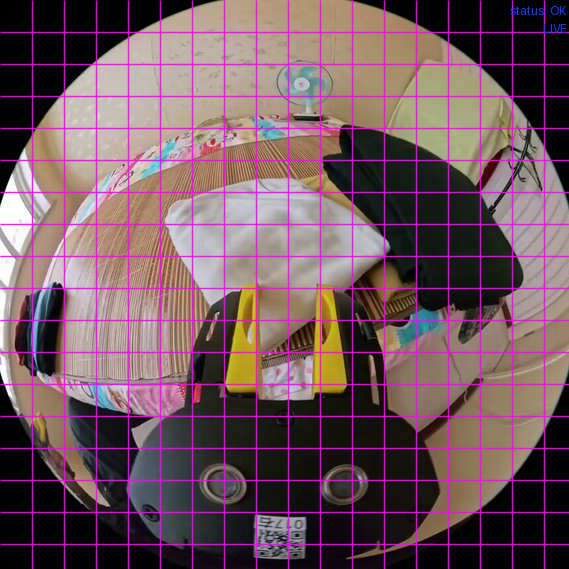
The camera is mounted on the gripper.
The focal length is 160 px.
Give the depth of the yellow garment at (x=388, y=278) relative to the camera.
Its depth is about 20.9 centimeters.
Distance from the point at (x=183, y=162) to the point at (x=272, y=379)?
Roughly 82.1 centimeters in a straight line.
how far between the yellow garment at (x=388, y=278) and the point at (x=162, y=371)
I'd say 35.2 centimeters.
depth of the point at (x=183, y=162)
Close to 49.2 centimeters.
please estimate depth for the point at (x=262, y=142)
It's 51.2 centimeters away.
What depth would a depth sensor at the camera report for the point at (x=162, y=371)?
That's 18.6 centimeters.
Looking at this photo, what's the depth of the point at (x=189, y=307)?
Looks like 22.8 centimeters.
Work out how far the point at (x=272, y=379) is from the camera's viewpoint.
18.8 centimeters from the camera.
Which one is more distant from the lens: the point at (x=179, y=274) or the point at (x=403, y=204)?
The point at (x=179, y=274) lies farther out.
